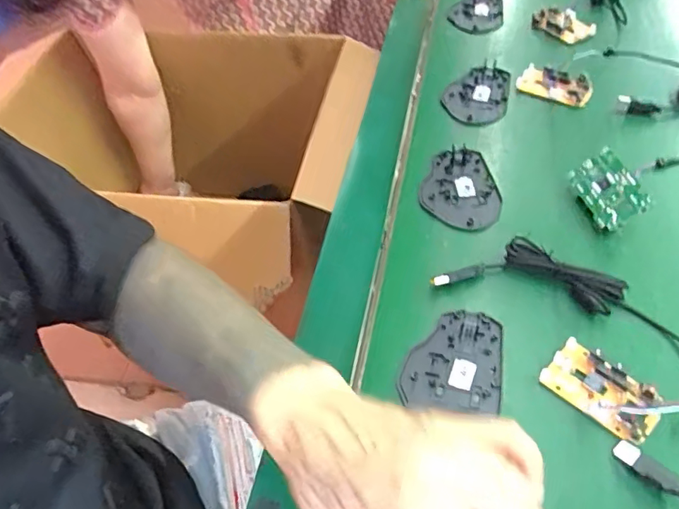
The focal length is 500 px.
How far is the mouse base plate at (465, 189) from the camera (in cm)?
48.6
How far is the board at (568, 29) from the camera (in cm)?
65.6
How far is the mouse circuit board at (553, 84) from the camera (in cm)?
57.1
